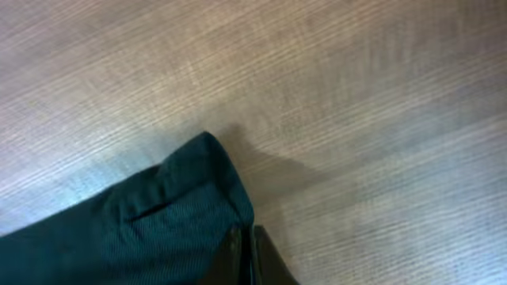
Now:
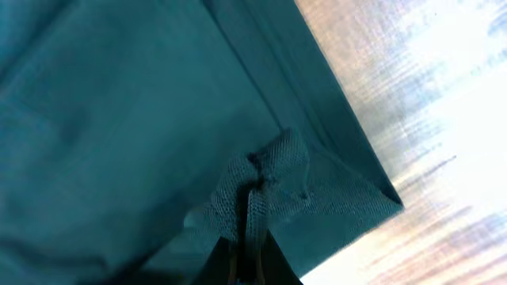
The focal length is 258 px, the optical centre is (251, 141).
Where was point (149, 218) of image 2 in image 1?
out of view
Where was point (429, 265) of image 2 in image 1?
out of view
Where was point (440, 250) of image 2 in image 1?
out of view
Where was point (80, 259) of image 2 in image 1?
out of view
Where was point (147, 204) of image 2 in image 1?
out of view
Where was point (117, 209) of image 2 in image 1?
out of view
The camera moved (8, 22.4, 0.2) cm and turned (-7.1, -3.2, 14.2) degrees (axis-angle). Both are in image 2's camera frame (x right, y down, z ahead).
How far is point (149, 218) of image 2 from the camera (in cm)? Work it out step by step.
In image 1: out of view, so can't triangulate
Depth ~ 14.2 cm
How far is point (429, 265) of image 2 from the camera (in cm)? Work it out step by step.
In image 1: out of view, so can't triangulate
Depth ~ 12.4 cm
